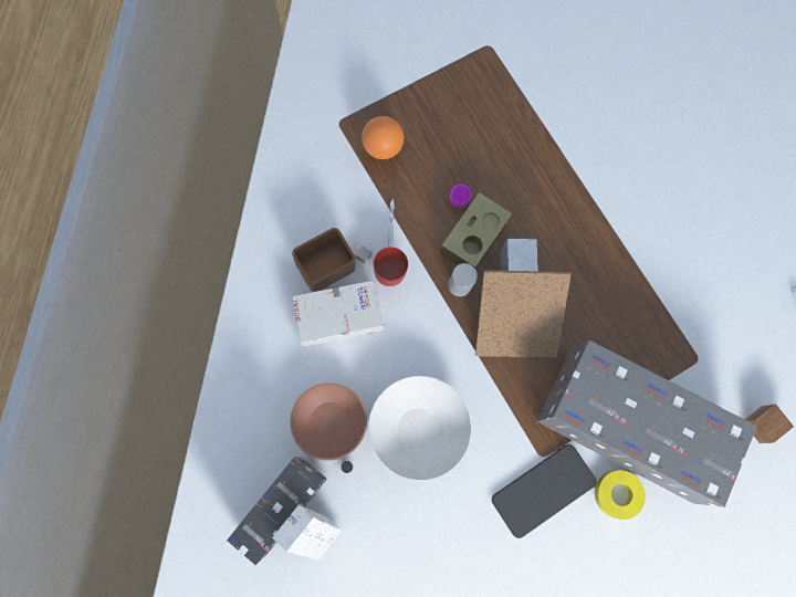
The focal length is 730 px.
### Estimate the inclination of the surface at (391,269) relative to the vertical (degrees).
Roughly 90°.

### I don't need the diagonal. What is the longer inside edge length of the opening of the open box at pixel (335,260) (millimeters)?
Roughly 72 mm.

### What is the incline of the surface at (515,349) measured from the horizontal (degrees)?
Roughly 41°.

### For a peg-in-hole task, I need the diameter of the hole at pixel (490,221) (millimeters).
Roughly 28 mm.

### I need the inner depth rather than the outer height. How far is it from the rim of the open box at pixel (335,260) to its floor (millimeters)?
Roughly 48 mm.

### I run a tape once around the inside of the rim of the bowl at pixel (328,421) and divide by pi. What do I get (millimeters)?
Roughly 105 mm.

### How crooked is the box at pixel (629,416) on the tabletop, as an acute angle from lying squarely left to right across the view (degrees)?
Roughly 28°.

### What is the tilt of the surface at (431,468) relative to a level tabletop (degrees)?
Roughly 43°.

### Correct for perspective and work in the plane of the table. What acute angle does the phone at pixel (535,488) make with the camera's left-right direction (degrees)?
Roughly 33°.

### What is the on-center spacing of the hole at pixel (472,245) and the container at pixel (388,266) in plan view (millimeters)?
Roughly 128 mm.

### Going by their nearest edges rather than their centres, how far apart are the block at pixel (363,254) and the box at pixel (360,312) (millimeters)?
Roughly 37 mm.

